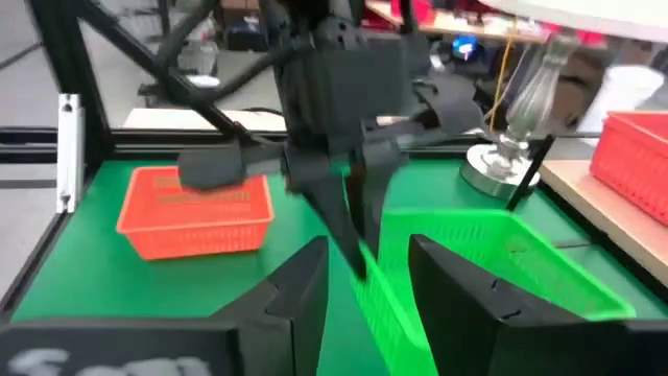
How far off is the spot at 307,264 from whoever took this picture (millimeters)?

It's about 82 millimeters away.

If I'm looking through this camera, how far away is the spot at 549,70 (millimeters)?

The depth is 476 millimeters.

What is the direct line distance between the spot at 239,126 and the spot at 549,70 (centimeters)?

Straight line: 46.2 centimeters.

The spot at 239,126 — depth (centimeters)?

I'd estimate 53.1 centimeters.

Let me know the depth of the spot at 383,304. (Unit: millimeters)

It's roughly 185 millimeters from the lens.

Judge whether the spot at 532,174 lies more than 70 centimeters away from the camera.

No

